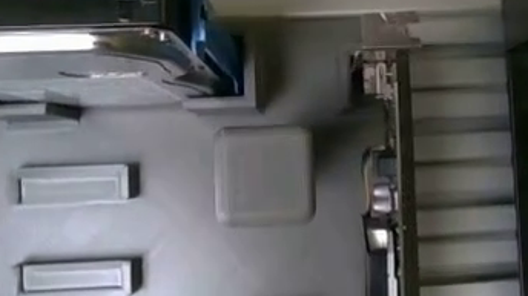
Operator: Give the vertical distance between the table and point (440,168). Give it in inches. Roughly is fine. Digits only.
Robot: 0
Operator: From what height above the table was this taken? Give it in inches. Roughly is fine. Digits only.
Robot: 13
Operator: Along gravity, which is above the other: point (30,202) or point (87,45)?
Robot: point (87,45)
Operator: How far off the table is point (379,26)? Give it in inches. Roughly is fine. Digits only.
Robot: 5
